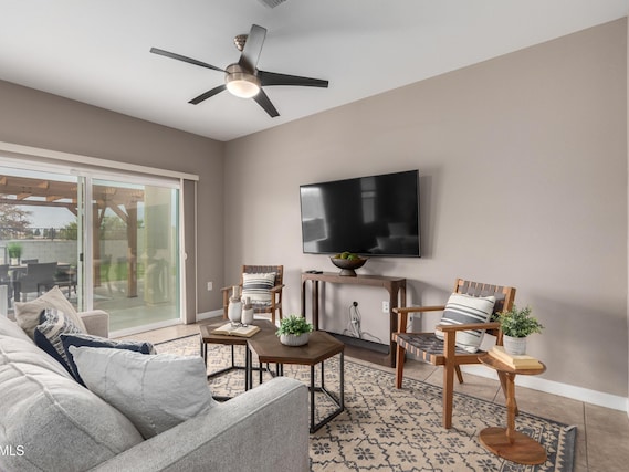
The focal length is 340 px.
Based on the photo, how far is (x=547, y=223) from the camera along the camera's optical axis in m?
2.69

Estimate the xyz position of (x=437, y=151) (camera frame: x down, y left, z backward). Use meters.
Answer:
(-0.78, -1.13, -3.24)

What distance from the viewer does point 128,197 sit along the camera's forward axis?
4136 mm

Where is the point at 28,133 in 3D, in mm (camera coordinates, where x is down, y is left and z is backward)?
(-1001, 2787, -3226)

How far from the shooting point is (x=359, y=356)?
335 cm

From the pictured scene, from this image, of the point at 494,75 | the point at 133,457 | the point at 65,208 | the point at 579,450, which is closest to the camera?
the point at 133,457

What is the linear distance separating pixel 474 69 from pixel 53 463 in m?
3.58

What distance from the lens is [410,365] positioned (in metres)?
3.20

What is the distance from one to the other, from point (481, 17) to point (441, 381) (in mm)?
2701

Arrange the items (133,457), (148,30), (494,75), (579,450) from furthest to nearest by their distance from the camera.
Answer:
(494,75), (148,30), (579,450), (133,457)

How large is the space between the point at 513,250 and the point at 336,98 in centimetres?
226

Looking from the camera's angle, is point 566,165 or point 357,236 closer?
point 566,165

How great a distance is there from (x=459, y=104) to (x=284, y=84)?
159 cm

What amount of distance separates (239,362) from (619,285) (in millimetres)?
3005

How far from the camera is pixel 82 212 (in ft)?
12.2

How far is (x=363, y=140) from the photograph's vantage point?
3.74m

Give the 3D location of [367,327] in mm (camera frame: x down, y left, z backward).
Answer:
(980, -562, -3707)

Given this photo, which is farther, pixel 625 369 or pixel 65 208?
pixel 65 208

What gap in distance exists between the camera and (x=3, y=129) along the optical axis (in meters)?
3.08

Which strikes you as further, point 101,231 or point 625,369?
point 101,231

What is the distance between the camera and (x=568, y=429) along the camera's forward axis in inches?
85.8

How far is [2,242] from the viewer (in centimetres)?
317

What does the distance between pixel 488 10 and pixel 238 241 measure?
3.85 m
